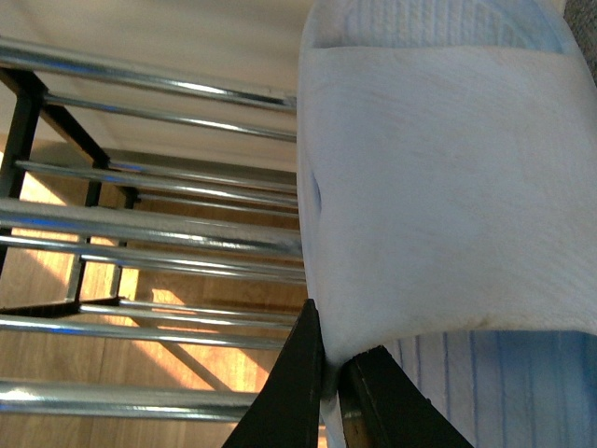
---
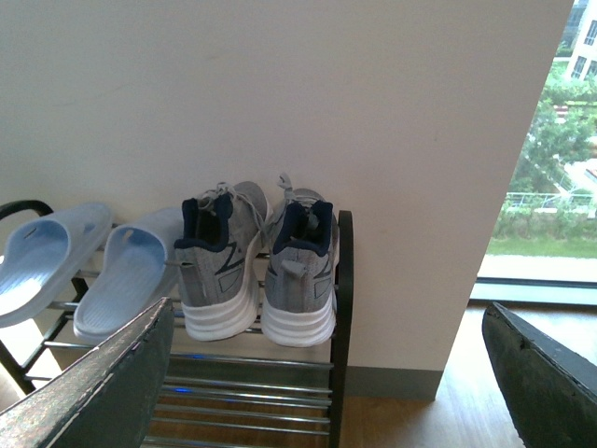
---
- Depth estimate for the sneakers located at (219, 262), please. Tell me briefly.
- It's 39.3 cm away.
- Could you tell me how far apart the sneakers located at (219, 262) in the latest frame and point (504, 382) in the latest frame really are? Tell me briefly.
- Just about 33.3 cm.
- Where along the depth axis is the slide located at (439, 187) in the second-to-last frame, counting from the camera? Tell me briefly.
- It's roughly 8.0 cm from the lens.
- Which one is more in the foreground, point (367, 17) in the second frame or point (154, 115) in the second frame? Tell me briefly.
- That's point (367, 17) in the second frame.
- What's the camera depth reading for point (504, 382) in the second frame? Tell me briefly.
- Looks like 8.8 cm.
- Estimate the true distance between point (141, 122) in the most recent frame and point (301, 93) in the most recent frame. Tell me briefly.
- 23.4 cm
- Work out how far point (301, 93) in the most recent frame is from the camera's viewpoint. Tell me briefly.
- I'd say 49.3 cm.
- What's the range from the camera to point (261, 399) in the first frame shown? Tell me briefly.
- Point (261, 399) in the first frame shown sits about 6.3 cm away.
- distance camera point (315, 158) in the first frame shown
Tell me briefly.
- About 9.1 cm from the camera.
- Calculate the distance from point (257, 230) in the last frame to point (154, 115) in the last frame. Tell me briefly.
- roughly 23.0 cm
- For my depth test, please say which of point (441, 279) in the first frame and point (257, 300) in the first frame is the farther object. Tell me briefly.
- It's point (257, 300) in the first frame.
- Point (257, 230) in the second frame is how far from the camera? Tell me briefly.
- It's about 46.4 cm away.
